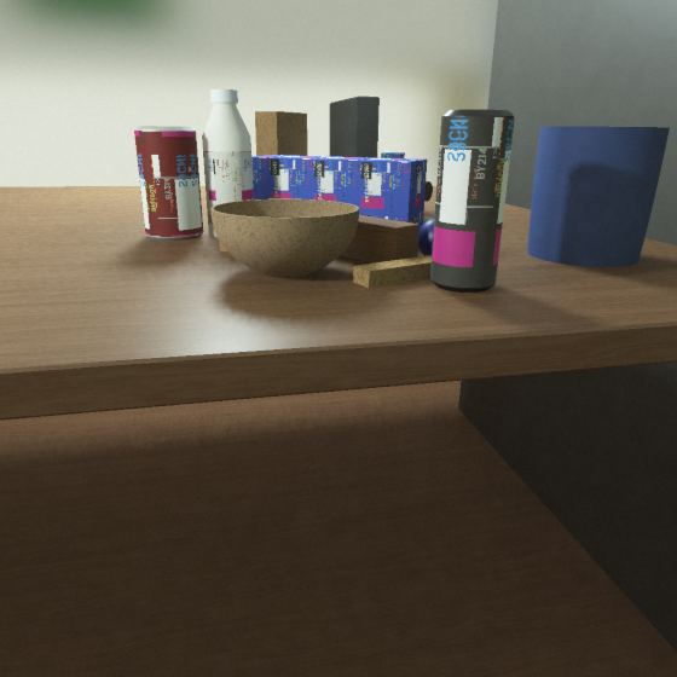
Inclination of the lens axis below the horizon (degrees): 21
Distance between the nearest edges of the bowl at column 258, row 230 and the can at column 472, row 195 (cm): 6
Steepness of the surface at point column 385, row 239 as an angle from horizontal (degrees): 90
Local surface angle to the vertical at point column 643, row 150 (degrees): 0
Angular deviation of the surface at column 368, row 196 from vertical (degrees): 0
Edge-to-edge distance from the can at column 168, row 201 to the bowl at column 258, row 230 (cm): 13
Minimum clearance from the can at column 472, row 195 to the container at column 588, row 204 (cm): 11
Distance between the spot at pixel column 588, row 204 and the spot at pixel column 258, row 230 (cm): 31
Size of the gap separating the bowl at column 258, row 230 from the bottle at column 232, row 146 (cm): 12
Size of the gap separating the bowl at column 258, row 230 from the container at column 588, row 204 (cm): 19
